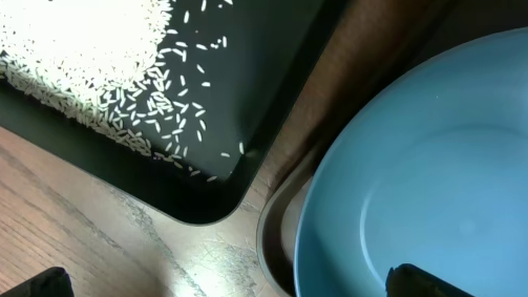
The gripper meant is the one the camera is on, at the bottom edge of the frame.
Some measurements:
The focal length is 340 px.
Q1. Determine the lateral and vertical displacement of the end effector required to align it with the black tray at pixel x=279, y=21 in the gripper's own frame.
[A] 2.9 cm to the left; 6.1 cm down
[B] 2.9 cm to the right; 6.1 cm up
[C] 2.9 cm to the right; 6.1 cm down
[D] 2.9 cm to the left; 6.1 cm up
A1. [B]

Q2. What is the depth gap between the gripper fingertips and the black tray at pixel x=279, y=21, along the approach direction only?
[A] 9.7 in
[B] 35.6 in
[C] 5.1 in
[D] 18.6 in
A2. [C]

